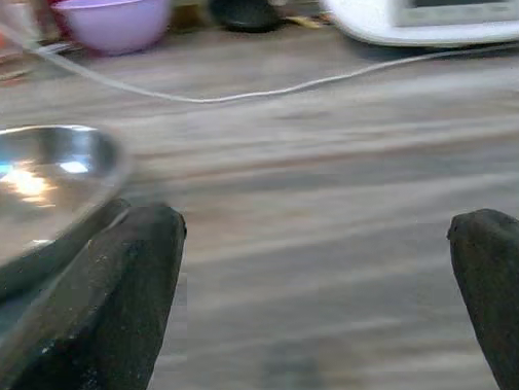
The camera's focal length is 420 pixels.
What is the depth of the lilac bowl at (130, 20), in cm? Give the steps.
True size: about 12.7 cm
Edge pixels: (70, 29), (170, 15)
Apparent size = sqrt((170 - 70)^2 + (29 - 15)^2) = 101 px
Depth = focal length * true size / apparent size = 420 * 12.7 / 101 = 52.8 cm
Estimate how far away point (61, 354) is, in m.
0.055
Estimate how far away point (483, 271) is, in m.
0.087
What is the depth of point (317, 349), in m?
0.135
